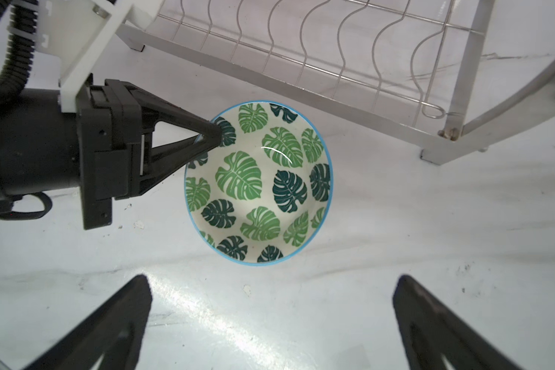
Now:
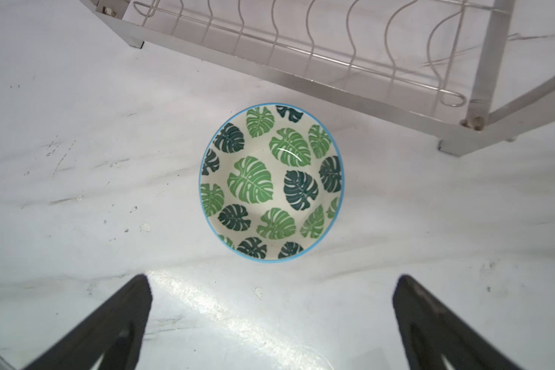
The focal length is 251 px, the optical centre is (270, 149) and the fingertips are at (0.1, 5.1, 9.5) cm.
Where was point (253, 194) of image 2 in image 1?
[242, 190]
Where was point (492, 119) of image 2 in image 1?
[465, 130]
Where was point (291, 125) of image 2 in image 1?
[285, 125]
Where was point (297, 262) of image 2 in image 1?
[286, 261]
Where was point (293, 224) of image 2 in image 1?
[278, 226]
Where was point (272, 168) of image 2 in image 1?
[263, 165]
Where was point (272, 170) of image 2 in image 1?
[262, 168]
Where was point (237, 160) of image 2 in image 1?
[227, 154]
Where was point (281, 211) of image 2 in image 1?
[268, 210]
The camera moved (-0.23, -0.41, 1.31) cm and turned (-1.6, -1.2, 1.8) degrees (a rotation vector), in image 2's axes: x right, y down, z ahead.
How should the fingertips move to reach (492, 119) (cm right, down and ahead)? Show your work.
Match in image 1: (465, 130)
Lens distortion: small
With the camera's turn undone = (465, 130) rotated by (1.6, 1.2, -1.8) degrees = (473, 116)
Disparity in x = 473 − 492 = -19 px
Pixels from centre = 473 − 270 = 203 px
Depth = (focal length × move right − pixels from centre × move ahead) / disparity = (251 × (-0.23) − 203 × 1.31) / (-19) = (-57.73 − 265.93) / (-19) = -323.66 / (-19) = 17.0 cm
Right of the camera ≈ 15.1 cm
Down from the camera ≈ -1.9 cm
From the fingertips = (right, down, depth) − fingertips = (15.1, -1.9, 17.0) − (0.1, 5.1, 9.5) = (15.0, -7.0, 7.5) cm
Would the fingertips close on that exact spot? no
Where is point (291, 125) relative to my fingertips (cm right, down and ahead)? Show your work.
Match in image 1: (285, 125)
Lens distortion: small
With the camera's turn undone = (285, 125) rotated by (1.6, 1.2, -1.8) degrees = (289, 117)
Disparity in y = 117 − 125 = -8 px, too small to triangulate
Depth by eye ≈ 22.8 cm
Right of the camera ≈ 1.9 cm
Down from the camera ≈ -2.0 cm
From the fingertips = (right, down, depth) − fingertips = (1.9, -2.0, 22.8) − (0.1, 5.1, 9.5) = (1.8, -7.1, 13.3) cm
Would the fingertips close on that exact spot? no
